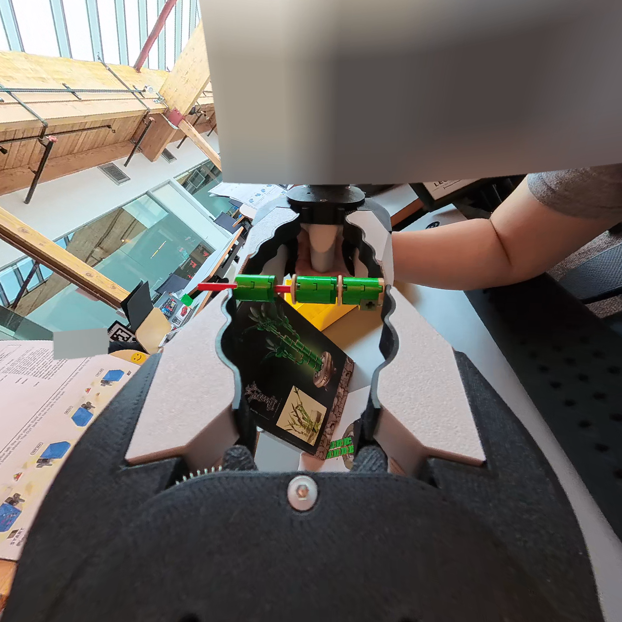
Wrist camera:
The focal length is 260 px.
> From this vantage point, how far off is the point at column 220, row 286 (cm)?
15.0 cm
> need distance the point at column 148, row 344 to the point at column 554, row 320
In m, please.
2.109 m
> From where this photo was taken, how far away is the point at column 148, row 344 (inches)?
72.5 in
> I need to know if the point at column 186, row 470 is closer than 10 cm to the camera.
yes
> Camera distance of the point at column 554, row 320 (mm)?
319 mm
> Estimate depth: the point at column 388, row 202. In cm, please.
86.7 cm
